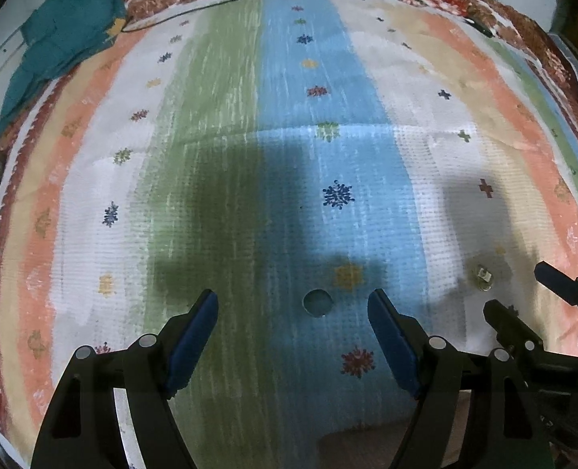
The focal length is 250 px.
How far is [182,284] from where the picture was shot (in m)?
0.15

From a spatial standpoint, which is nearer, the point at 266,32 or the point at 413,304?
the point at 413,304

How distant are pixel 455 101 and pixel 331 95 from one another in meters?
0.15

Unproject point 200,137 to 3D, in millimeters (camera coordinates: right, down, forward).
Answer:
(-76, -84, 190)

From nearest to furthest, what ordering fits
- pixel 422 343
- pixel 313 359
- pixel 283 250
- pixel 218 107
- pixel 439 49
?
pixel 422 343, pixel 313 359, pixel 283 250, pixel 218 107, pixel 439 49

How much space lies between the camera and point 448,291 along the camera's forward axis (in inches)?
5.81

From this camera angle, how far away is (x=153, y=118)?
0.20 metres

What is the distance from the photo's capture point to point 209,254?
0.16 m

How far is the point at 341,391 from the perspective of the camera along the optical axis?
0.433 feet

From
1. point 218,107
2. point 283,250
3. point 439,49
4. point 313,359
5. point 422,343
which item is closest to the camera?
point 422,343

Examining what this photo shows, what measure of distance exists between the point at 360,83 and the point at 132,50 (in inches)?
14.47

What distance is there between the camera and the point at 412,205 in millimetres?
166

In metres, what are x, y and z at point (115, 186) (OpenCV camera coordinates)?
(-0.154, -0.042, 0.175)

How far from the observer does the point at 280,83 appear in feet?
0.69

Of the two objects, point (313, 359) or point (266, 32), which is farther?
point (266, 32)

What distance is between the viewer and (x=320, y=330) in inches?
5.71

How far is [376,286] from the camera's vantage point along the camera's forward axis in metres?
0.15

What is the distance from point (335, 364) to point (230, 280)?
8.6cm

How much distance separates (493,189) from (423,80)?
14.7 centimetres

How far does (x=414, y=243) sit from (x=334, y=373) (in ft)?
0.34

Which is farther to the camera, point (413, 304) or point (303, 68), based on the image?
point (303, 68)

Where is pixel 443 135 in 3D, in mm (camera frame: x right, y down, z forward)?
(144, -92, 183)

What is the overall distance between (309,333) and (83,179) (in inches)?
9.91
